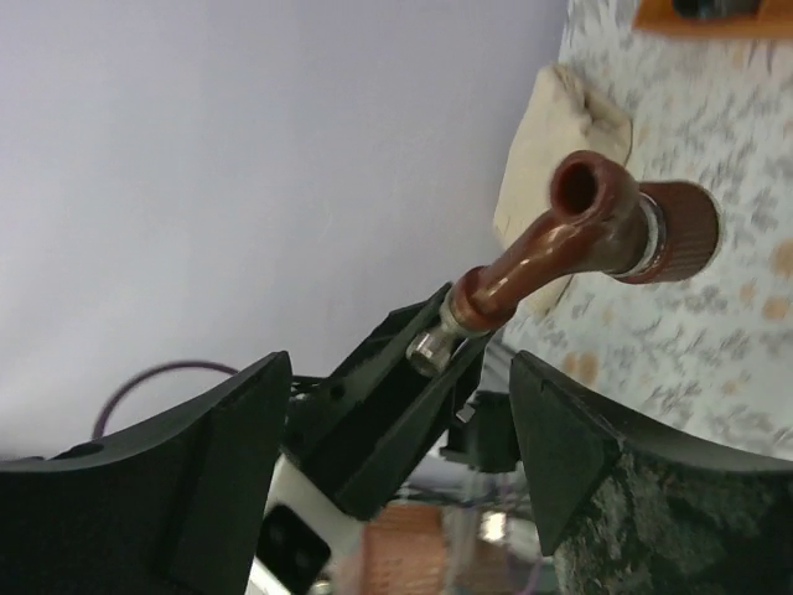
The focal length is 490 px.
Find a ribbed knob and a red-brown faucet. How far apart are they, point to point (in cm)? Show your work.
Ribbed knob: pixel (689, 228), depth ≈ 15.9 cm
Red-brown faucet: pixel (648, 232), depth ≈ 15.3 cm
Offset across the image ≈ 1.6 cm
Depth offset = 15.9 - 15.3 = 0.6 cm
Total distance = √(offset across the image² + depth offset²) = √(1.6² + 0.6²) = 1.7 cm
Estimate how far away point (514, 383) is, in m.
0.143
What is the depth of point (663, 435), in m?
0.083
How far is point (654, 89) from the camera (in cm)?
50.7
